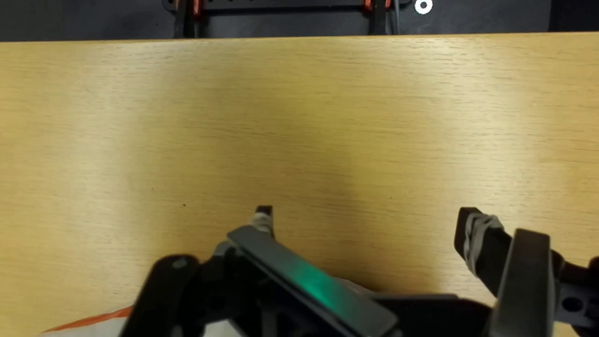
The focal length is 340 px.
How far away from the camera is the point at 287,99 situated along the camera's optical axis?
0.975 ft

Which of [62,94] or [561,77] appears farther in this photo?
[62,94]

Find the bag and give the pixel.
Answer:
(105, 325)

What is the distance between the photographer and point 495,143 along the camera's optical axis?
281 mm

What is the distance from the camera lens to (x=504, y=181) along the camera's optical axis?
0.933ft

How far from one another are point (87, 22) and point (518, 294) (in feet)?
3.942

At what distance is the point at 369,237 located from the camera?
306 mm

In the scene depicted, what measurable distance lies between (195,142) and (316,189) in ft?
0.388

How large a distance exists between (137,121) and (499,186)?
1.060ft

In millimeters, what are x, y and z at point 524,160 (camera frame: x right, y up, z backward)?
(182, 8, -280)

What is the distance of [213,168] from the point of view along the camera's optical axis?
0.315 meters

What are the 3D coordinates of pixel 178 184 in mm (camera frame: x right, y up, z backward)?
(-115, -13, -322)

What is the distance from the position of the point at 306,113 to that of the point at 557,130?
0.201 m

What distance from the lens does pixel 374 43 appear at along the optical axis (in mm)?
281

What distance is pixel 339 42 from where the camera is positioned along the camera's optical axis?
0.933 ft

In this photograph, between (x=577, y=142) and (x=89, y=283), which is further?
(x=89, y=283)

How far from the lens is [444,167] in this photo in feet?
0.947
